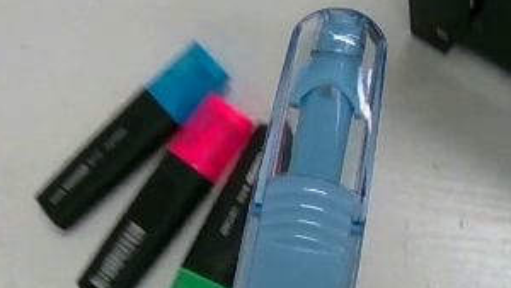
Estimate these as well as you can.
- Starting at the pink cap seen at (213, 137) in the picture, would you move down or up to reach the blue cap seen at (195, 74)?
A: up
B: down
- A
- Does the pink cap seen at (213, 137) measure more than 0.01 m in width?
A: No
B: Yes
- B
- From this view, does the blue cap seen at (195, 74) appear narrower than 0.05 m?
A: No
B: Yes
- B
